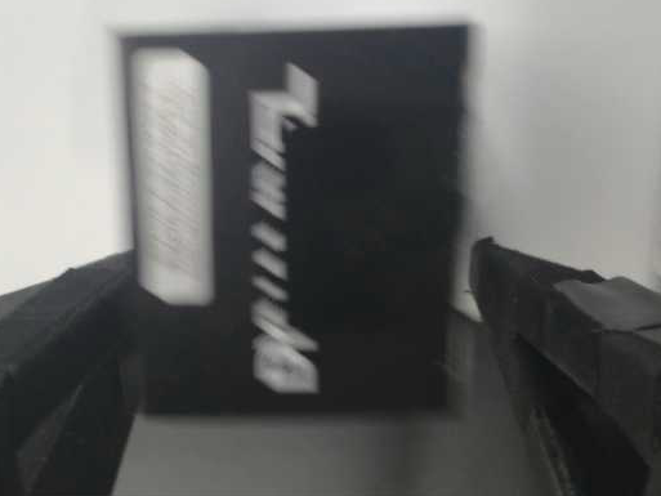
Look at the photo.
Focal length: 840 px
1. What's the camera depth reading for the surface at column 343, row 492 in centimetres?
The camera sees the surface at column 343, row 492 at a depth of 30.4 centimetres.
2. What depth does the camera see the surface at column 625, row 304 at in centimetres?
The distance between the camera and the surface at column 625, row 304 comes out to 11.2 centimetres.
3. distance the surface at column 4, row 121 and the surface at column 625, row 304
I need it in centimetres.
The straight-line distance between the surface at column 4, row 121 and the surface at column 625, row 304 is 13.7 centimetres.
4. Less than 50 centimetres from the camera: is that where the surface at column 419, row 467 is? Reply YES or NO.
YES
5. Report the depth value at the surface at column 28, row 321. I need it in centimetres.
The camera sees the surface at column 28, row 321 at a depth of 10.5 centimetres.
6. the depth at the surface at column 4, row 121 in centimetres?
The surface at column 4, row 121 lies at roughly 18.4 centimetres from the camera.
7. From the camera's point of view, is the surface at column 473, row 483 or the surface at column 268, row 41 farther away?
Depth comparison of the surface at column 268, row 41 and the surface at column 473, row 483: the farther is the surface at column 473, row 483.
